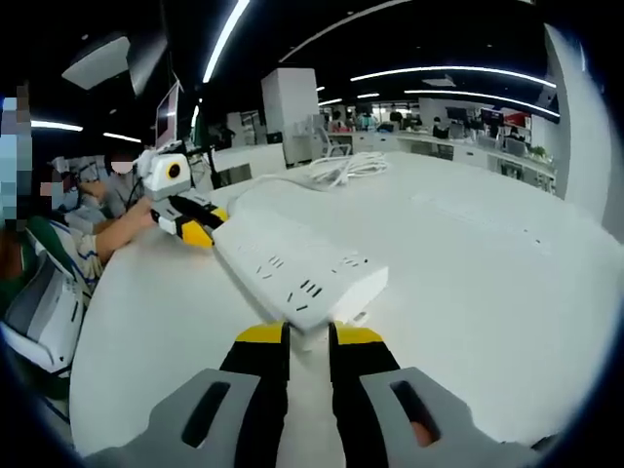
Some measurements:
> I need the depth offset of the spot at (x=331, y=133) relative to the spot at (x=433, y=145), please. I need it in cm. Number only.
98
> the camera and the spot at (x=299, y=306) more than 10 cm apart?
Yep.
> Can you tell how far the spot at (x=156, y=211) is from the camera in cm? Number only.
25
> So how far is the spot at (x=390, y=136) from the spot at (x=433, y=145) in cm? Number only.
64
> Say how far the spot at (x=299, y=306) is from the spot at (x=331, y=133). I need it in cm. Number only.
357
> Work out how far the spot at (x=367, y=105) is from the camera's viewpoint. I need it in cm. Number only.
453
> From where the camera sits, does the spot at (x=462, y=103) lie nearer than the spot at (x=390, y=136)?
Nope.
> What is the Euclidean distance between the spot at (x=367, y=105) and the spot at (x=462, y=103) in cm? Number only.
251
